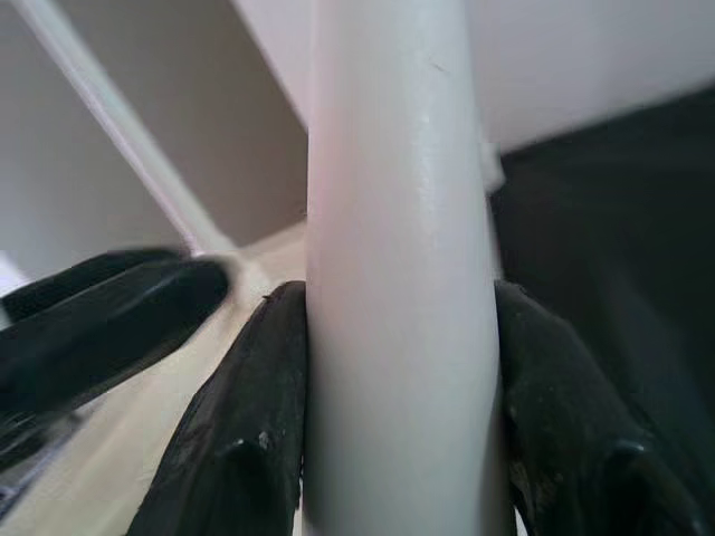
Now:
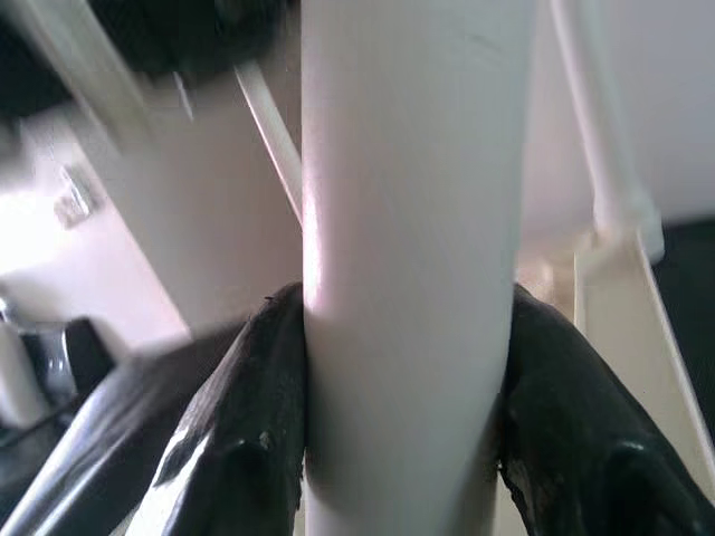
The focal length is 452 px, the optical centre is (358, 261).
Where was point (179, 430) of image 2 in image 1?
on the gripper
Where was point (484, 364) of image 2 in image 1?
moved
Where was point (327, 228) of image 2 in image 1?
moved
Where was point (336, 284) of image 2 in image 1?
moved
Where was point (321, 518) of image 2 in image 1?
out of view
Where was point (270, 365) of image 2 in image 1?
on the gripper
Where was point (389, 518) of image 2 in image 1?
out of view
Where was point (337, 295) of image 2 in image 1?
moved
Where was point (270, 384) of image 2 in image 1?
on the gripper
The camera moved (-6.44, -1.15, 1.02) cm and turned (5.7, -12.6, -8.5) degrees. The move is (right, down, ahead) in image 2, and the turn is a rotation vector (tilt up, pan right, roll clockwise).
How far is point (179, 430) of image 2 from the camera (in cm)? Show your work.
In image 1: it moves with the camera, so can't triangulate
Depth by eye ≈ 6.3 cm
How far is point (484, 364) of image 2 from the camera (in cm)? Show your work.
In image 1: it moved, so can't triangulate
Depth by eye ≈ 6.7 cm
